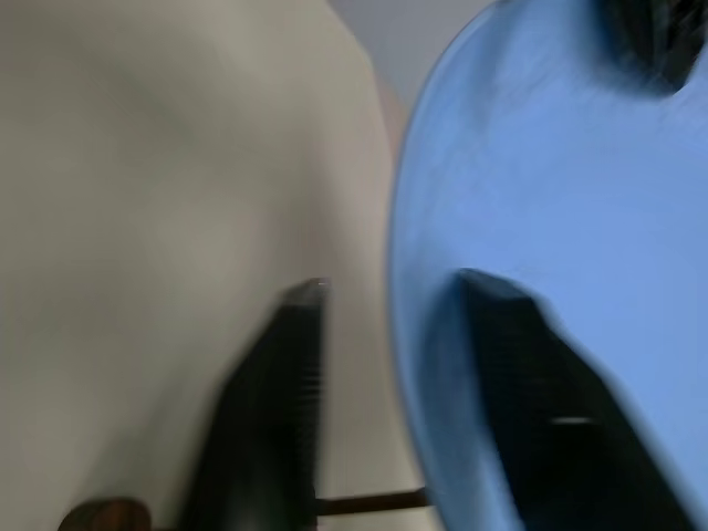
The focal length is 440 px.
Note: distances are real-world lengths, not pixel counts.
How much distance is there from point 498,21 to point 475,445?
9.8cm

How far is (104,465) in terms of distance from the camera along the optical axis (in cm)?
16.1

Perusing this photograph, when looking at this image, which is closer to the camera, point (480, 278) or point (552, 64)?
point (480, 278)

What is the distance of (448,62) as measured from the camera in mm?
99

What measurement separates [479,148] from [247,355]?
79mm

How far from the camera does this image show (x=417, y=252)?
92 millimetres

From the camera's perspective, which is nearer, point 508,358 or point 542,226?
point 508,358

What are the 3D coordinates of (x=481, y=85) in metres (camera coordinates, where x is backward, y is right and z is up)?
(-0.110, 0.034, 0.046)

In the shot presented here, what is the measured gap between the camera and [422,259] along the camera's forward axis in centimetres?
9.2

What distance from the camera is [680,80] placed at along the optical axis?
131 mm

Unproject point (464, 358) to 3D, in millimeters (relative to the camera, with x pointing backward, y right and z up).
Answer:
(-88, 23, -19)

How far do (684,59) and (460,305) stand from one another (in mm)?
109

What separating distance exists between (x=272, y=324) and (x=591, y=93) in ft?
0.396

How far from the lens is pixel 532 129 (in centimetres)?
12.4

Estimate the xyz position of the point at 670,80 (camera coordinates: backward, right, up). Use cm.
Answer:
(-13.2, 9.9, 5.7)

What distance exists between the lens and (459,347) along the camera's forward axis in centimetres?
8.9

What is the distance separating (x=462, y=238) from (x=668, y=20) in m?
0.086

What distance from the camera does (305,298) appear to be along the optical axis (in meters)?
0.081

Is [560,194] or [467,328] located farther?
[560,194]

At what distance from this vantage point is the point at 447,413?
8.4 cm
